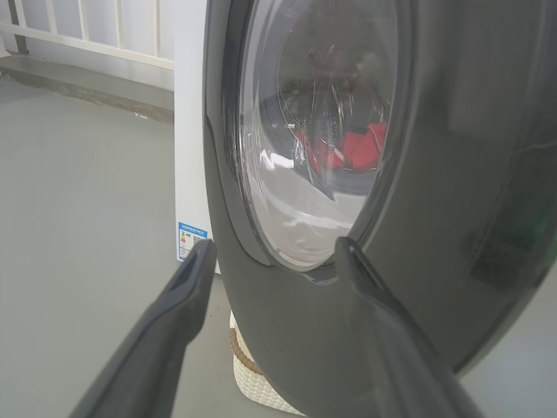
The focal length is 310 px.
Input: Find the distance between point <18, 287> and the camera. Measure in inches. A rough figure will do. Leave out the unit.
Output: 23
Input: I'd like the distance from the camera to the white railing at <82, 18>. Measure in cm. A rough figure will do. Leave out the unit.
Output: 101
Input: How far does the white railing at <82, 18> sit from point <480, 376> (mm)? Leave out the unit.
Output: 1540
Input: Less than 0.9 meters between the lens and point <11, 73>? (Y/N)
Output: N
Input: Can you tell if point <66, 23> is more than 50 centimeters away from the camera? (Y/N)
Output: Y
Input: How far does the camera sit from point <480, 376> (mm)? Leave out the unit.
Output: 613
